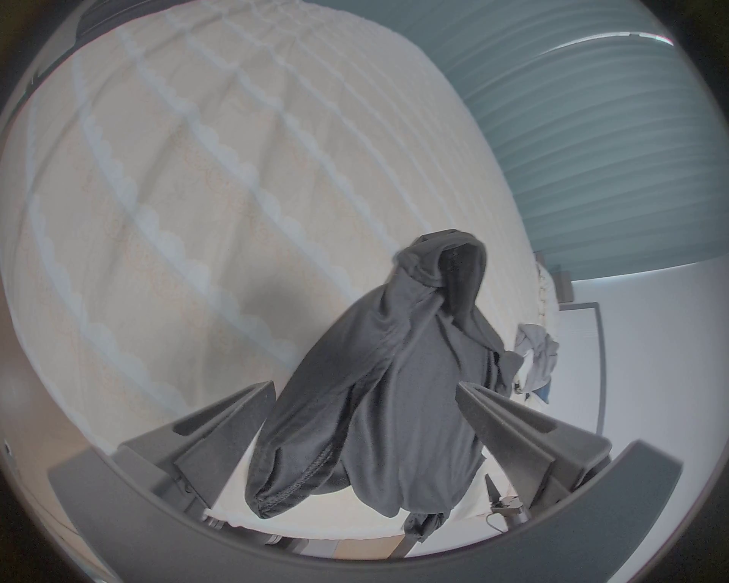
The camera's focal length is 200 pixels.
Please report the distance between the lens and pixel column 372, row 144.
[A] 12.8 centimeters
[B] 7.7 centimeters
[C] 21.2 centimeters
C
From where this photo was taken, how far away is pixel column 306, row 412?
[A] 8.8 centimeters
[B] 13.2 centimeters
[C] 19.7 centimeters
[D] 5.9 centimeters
B
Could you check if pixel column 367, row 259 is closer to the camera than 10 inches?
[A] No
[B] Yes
B
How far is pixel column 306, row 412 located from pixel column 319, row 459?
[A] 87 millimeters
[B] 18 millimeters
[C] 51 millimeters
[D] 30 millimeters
C
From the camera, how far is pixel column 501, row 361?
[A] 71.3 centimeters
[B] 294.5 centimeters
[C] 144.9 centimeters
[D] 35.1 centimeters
D
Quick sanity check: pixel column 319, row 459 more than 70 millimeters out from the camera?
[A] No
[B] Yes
B
